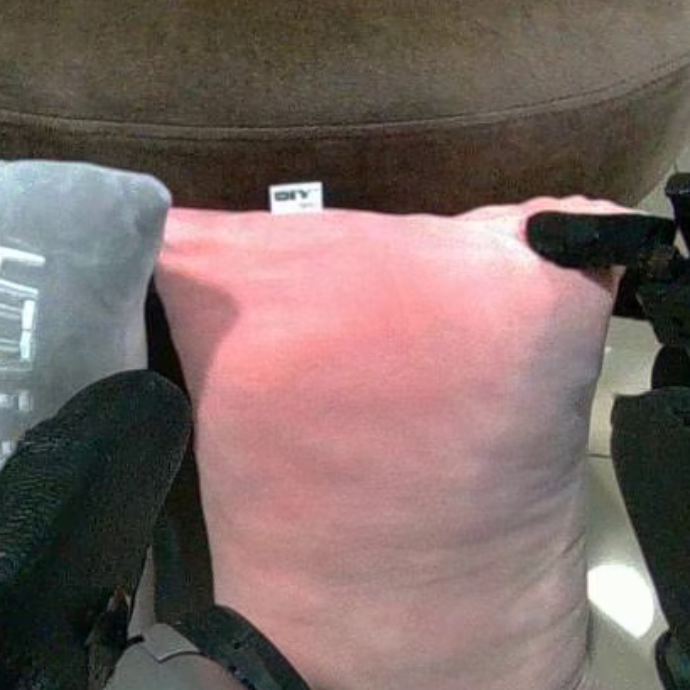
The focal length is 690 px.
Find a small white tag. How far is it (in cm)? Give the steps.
Location: (301, 196)
Edge pixels: (270, 198), (321, 198)
Size in pixels = 321 − 270 = 51 px
Physical size ≈ 2.8 cm
Depth = focal length × physical size / size in pixels = 690 × 2.8 / 51 = 37.9 cm
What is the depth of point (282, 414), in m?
0.360
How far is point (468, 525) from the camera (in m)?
0.375
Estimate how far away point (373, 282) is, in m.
0.340
